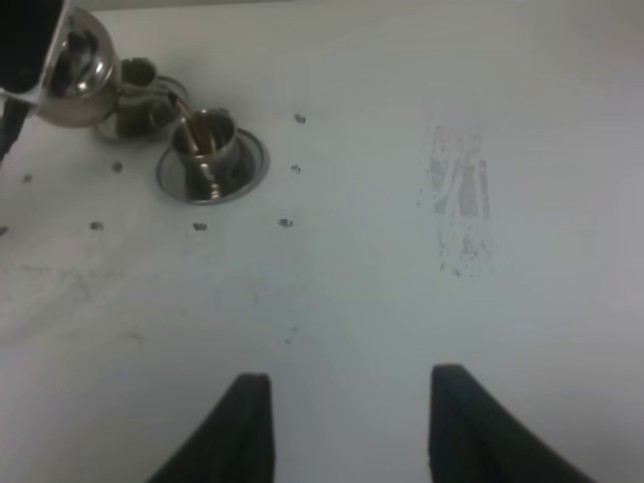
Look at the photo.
1. Report the depth difference of the spot at pixel (31, 148) with respect to the spot at pixel (17, 374). [cm]
15.9 centimetres
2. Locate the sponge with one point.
I don't see any sponge in this image.
3. Where in the image can you see the back teacup?
(141, 100)
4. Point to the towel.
No towel in view, so I can't say.
